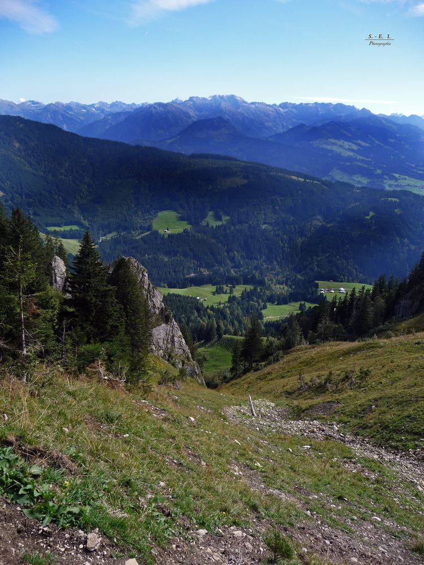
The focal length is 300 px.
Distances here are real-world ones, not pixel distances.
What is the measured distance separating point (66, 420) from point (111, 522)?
13.0ft

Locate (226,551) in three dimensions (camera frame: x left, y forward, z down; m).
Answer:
(-0.32, 6.70, 5.93)

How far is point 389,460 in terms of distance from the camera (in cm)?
1772

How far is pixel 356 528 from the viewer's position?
10656mm

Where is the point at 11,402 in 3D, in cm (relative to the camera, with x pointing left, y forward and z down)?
(552, 837, 331)

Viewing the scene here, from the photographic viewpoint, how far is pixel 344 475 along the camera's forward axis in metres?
15.4

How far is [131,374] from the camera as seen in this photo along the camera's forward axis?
28.6m

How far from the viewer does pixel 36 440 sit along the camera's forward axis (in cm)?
675

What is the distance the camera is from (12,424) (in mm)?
6945

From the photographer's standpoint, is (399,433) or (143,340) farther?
(143,340)

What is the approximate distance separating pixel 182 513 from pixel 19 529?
3.79 meters

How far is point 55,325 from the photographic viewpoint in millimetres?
27438

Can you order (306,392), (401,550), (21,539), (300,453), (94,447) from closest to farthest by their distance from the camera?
(21,539), (94,447), (401,550), (300,453), (306,392)

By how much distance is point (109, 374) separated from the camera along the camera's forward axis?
1730 centimetres

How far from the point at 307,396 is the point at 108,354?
21.6 m

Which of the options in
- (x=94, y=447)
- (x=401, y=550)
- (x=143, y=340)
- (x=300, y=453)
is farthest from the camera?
(x=143, y=340)

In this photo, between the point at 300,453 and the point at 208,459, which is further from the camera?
the point at 300,453

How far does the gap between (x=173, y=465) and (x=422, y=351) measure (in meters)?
32.8

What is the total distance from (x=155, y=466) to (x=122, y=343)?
22657mm

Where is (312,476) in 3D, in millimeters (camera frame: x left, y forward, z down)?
(-4836, 14547, 9306)

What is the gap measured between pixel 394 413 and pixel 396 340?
2538 centimetres

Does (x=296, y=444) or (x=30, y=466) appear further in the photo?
(x=296, y=444)

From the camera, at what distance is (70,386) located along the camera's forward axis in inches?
446
